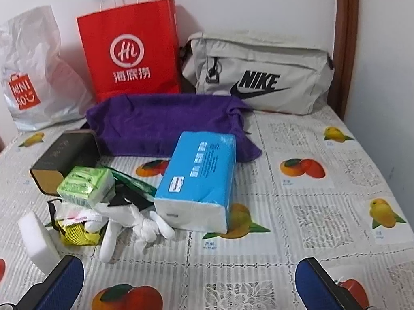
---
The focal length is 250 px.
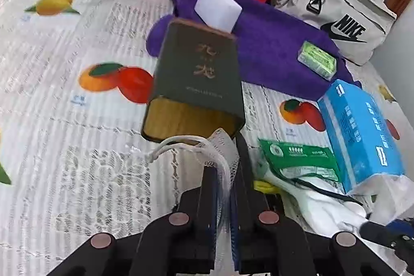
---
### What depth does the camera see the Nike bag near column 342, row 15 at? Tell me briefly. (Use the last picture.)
The Nike bag near column 342, row 15 has a depth from the camera of 47.7 cm.

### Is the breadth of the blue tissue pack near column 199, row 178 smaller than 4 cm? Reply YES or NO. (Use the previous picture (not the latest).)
NO.

